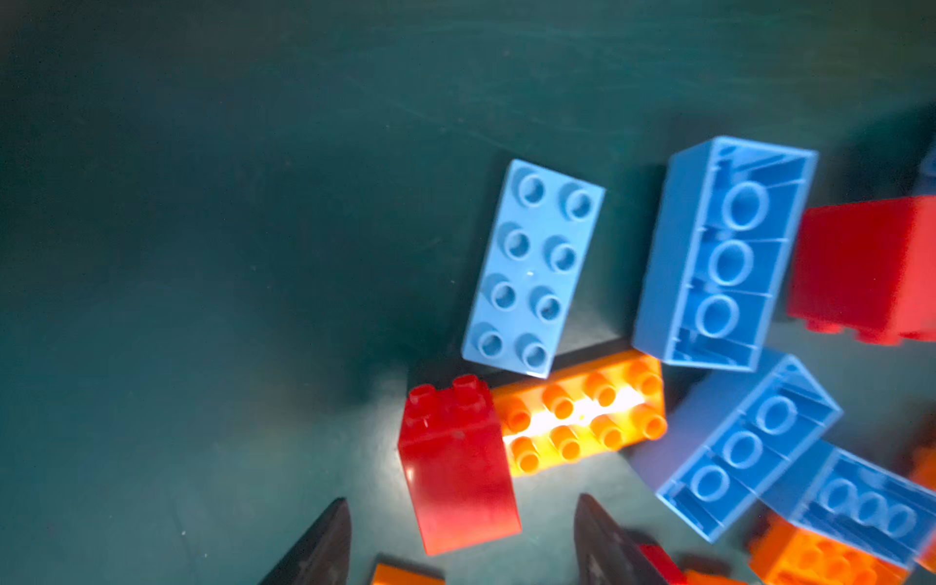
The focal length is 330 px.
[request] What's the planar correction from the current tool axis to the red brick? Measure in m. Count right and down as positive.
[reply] -0.002, -0.004
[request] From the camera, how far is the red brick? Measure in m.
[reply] 0.098
